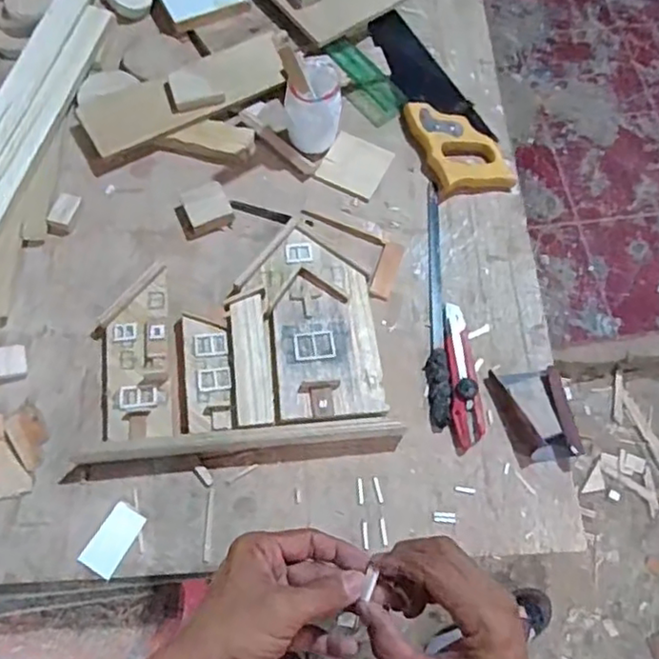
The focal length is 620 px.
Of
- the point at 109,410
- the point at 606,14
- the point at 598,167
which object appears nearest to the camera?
the point at 109,410

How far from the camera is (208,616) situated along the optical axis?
1.174 feet

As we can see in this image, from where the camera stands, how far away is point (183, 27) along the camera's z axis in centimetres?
85.5

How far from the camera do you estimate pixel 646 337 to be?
1.41 m

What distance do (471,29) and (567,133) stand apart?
2.720ft

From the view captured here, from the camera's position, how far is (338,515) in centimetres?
63.4

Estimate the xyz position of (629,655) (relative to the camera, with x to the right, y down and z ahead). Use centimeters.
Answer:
(59.4, 64.7, 124.0)

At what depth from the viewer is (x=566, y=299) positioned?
1427 millimetres

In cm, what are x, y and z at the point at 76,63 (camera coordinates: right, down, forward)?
(-32.3, -34.0, 79.8)

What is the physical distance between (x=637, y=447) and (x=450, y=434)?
3.082ft

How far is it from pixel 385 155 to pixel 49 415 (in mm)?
504

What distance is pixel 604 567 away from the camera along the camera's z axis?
1.30 m

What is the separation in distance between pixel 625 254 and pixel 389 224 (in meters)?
0.95

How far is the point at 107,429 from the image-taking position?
0.64 meters

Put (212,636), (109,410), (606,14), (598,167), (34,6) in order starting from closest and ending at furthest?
1. (212,636)
2. (109,410)
3. (34,6)
4. (598,167)
5. (606,14)

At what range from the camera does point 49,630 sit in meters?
0.66

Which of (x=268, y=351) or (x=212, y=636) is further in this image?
(x=268, y=351)

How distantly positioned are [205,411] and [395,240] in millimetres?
310

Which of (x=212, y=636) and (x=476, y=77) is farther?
(x=476, y=77)

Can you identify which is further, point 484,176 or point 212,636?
point 484,176

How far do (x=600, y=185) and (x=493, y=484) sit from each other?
46.78 inches

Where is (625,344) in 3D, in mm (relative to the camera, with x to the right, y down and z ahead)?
(666, 33, 1407)

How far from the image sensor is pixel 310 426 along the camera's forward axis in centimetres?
64.4
